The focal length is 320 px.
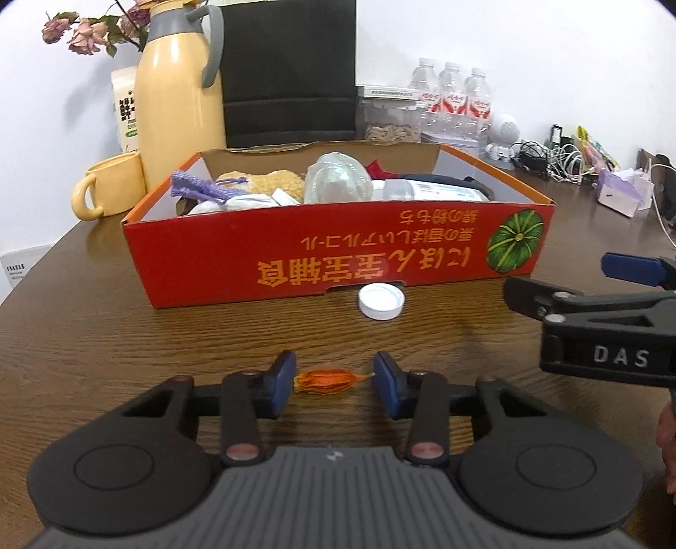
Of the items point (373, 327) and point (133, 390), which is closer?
point (133, 390)

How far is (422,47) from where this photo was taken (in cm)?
52.4

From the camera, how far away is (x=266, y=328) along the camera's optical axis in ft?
0.645

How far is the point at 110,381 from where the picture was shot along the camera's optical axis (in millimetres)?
153

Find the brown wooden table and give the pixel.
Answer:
(84, 330)

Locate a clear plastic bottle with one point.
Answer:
(402, 190)

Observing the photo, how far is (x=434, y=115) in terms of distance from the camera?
0.569 meters

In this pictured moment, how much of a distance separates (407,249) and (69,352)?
0.853ft

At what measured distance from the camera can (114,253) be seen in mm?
284

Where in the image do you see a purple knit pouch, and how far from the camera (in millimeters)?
[207,192], 175 millimeters

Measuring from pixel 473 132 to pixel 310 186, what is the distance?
0.542 meters

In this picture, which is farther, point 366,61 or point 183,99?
point 366,61

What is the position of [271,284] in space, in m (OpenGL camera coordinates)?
(-0.044, -0.001, -0.210)

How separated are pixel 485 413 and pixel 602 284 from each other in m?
0.291

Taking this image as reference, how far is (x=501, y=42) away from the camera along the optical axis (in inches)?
19.91

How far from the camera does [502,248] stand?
0.225 metres

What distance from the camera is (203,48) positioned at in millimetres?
323

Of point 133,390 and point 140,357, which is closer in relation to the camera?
point 133,390

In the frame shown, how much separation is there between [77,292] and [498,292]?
377 mm

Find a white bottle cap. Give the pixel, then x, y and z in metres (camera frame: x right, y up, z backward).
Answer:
(381, 300), at (0.030, -0.012, -0.207)

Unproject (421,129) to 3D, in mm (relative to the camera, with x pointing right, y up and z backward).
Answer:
(174, 312, -577)

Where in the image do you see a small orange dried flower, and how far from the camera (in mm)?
[325,381], 153 mm

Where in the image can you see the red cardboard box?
[338, 257]
